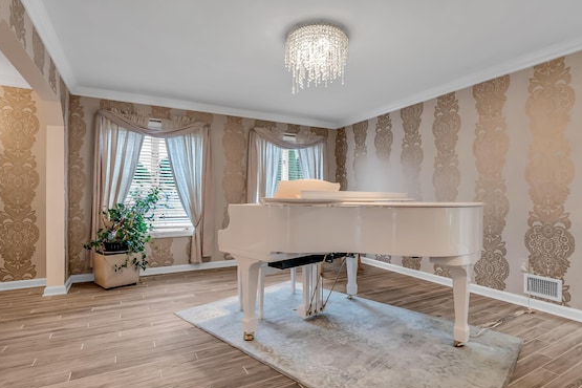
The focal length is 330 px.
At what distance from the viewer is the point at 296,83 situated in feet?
12.6

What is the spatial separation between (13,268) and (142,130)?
2.15 meters

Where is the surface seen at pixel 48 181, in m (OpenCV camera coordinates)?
(-2.55, -0.13, 3.54)

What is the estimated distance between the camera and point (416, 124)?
14.0 feet

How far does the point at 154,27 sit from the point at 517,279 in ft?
13.0

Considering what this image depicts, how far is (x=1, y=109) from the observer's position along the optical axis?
12.5ft

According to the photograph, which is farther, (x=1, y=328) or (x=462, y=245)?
(x=1, y=328)

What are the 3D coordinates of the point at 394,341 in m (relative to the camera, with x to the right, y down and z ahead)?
(0.74, 1.05, 2.32)

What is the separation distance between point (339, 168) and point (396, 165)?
4.35 feet

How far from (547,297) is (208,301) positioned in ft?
10.4

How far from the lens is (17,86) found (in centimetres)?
385

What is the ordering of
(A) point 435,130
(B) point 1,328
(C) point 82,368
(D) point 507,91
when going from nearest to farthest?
(C) point 82,368 < (B) point 1,328 < (D) point 507,91 < (A) point 435,130

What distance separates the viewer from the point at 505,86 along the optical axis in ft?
10.7

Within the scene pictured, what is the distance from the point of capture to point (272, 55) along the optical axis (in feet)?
10.1

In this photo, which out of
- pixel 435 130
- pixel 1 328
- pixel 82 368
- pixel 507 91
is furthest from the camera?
pixel 435 130

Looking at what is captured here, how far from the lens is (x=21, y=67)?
248 cm

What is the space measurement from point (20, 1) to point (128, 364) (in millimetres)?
2337

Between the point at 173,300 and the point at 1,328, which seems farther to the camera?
the point at 173,300

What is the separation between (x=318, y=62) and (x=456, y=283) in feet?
6.53

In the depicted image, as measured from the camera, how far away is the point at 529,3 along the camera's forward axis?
7.24 ft

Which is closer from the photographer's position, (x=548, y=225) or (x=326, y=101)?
(x=548, y=225)

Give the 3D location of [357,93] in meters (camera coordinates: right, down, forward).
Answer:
(0.85, -1.28, 4.20)

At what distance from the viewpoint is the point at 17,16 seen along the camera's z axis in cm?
202
